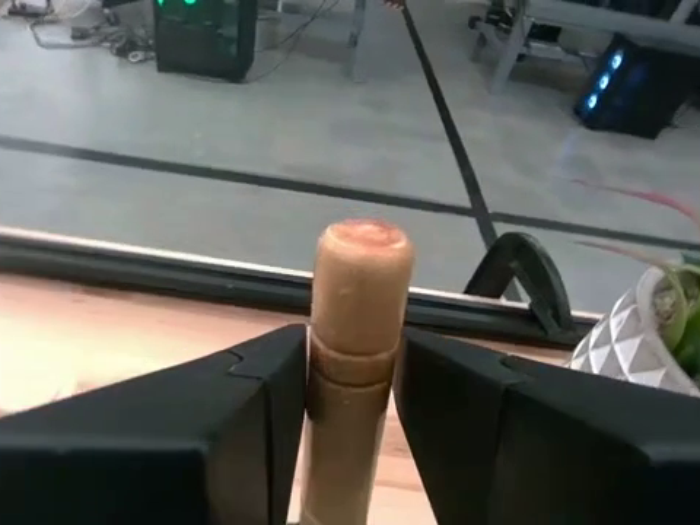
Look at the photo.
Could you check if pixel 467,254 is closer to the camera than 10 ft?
yes
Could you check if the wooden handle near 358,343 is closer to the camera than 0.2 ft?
no
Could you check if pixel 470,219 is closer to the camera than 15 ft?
yes
